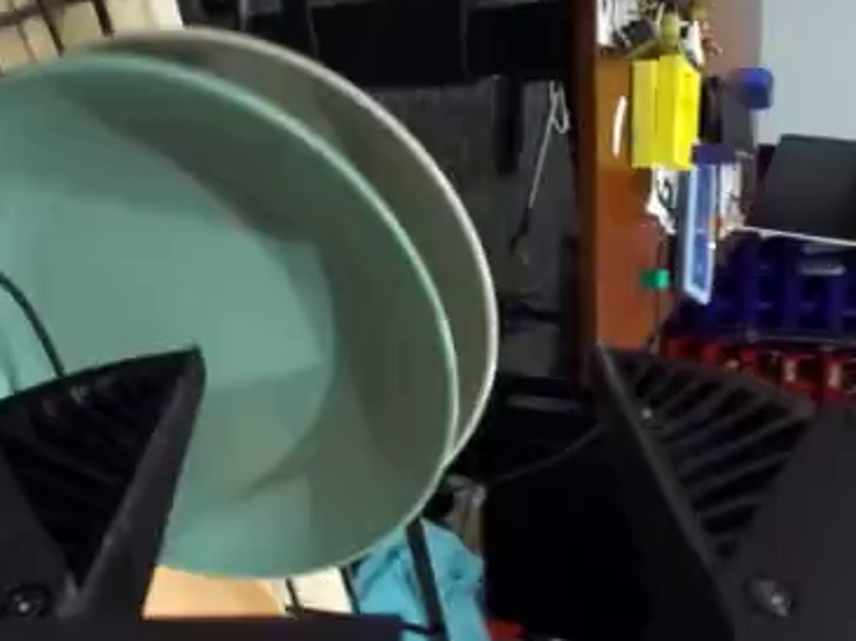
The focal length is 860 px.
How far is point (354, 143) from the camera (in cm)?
23.7
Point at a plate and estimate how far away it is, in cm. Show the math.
Pixel: (157, 291)
Opposite edges: (29, 69), (389, 533)
Size in the image = sqrt((389 - 29)**2 + (533 - 69)**2) = 587 px
True size ~ 17.0 cm
Distance = focal length * true size / size in the image = 860 * 17.0 / 587 = 24.9 cm
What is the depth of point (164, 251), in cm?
26.6
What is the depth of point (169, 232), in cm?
26.2
